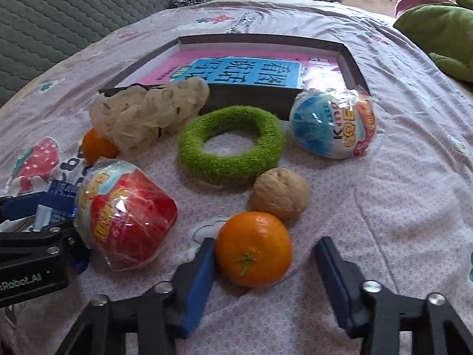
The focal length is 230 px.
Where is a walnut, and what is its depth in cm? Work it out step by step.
Location: (280, 196)
Edge pixels: (253, 184), (307, 203)
Span in pixels = √((307 − 253)² + (203 − 184)²) = 57 px
Physical span ≈ 3.2 cm
Depth = focal length × physical span / span in pixels = 230 × 3.2 / 57 = 12.9 cm
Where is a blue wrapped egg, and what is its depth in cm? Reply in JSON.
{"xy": [333, 129], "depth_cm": 14.6}
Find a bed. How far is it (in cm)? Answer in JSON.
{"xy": [401, 153], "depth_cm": 18.2}
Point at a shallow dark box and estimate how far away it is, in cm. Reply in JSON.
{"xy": [350, 63], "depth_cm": 27.7}
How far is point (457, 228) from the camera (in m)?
0.128
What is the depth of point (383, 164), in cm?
17.3
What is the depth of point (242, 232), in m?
0.103
